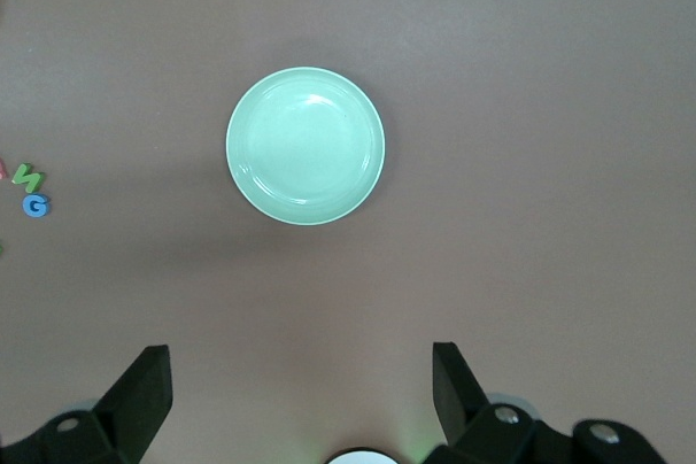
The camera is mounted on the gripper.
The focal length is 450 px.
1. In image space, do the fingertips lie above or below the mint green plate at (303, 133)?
below
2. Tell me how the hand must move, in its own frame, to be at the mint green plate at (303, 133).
2.0 centimeters left, 8.4 centimeters up, 42.1 centimeters forward
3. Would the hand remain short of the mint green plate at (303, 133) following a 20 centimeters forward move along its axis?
yes
